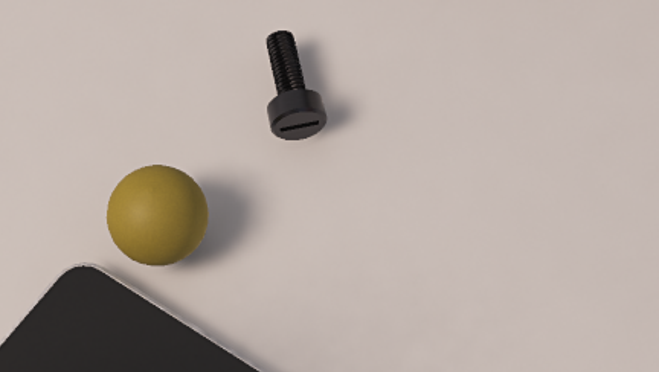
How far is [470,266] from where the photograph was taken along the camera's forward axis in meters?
0.583

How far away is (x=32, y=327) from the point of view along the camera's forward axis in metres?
0.573

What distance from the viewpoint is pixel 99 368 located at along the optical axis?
0.565 meters

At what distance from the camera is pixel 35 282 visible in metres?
0.590

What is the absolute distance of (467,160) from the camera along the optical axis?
60.3 cm

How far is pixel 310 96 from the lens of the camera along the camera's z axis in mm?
598

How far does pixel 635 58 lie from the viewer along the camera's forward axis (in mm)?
619

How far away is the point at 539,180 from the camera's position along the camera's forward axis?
59.7 centimetres
